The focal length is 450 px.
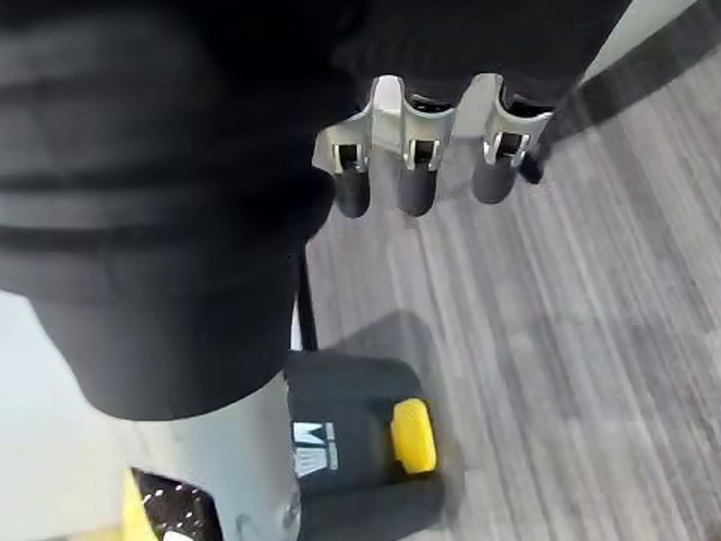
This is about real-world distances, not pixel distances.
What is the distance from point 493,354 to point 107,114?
0.778 m

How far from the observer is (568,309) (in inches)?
26.43

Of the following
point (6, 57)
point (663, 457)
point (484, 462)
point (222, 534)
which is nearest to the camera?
point (6, 57)

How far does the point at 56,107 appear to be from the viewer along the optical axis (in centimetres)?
4.3

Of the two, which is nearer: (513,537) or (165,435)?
(165,435)

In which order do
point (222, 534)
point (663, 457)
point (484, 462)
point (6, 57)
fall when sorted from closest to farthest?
point (6, 57) < point (222, 534) < point (663, 457) < point (484, 462)

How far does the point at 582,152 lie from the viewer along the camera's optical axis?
0.695 m

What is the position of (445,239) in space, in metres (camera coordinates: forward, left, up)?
(0.893, -0.168, 0.062)

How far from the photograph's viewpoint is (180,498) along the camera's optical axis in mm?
61

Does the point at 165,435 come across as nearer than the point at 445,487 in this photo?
Yes

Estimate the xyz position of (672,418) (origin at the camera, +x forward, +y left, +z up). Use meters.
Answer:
(0.547, -0.389, -0.185)

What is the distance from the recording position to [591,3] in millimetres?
66

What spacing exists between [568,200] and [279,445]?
0.729 metres

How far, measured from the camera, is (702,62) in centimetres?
59.0

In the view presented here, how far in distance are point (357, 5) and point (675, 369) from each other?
657mm

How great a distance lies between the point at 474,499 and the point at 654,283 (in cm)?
44.9

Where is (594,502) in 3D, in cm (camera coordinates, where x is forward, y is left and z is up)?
(59.6, -32.0, -31.8)

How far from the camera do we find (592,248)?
660mm

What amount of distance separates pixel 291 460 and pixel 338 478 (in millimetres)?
625

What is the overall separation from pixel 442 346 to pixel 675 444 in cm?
39.8

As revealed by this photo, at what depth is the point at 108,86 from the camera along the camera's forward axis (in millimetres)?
43

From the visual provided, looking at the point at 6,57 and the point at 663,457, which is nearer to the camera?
the point at 6,57

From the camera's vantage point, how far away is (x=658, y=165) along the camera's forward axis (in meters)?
0.610
